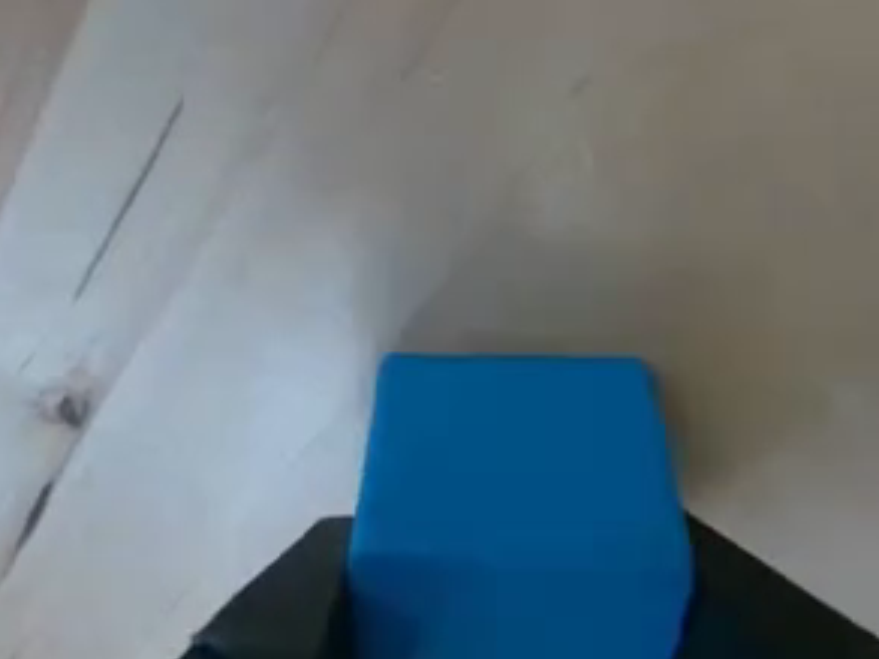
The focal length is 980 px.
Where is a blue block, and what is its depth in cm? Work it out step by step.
Pixel: (516, 564)
Edges: (350, 553), (690, 559)
Apparent size = √((690 - 350)² + (559 - 553)²) = 340 px
Real size ≈ 2.9 cm
Depth = focal length × real size / apparent size = 980 × 2.9 / 340 = 8.4 cm
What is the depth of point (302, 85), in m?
0.090
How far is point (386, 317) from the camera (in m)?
0.104
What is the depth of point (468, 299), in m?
0.101
